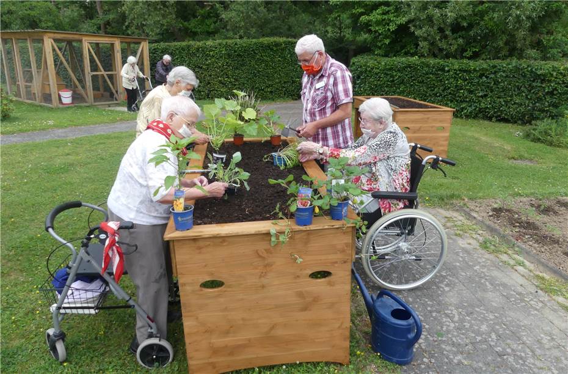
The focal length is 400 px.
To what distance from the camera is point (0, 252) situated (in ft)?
12.3

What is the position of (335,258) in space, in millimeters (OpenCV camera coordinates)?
(284, 391, 2186)

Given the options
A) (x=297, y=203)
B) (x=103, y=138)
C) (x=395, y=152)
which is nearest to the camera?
(x=297, y=203)

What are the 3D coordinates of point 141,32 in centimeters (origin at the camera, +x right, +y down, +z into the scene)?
(-751, -812, 2094)

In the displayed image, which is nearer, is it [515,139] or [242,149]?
[242,149]

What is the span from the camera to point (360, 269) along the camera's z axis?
11.7 feet

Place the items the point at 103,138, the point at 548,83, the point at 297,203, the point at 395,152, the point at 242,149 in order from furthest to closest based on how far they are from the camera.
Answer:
1. the point at 548,83
2. the point at 103,138
3. the point at 242,149
4. the point at 395,152
5. the point at 297,203

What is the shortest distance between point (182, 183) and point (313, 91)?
154cm

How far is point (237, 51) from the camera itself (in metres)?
15.4

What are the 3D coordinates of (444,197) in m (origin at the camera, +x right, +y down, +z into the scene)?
(2.08, 0.14, 5.15)

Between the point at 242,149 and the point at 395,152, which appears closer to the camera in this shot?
the point at 395,152

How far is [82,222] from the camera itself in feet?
14.2

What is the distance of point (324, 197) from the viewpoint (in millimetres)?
2168

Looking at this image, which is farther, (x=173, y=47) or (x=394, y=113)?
(x=173, y=47)

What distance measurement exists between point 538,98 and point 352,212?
35.1ft

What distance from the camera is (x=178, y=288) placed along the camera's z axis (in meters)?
3.06

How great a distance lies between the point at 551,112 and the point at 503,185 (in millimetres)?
6307

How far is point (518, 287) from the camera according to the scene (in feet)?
10.7

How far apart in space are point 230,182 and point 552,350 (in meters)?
2.35

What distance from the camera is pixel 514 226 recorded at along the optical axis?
438cm

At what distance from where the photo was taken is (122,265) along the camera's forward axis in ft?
7.12

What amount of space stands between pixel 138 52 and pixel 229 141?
11.8 metres

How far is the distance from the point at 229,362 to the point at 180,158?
3.95ft
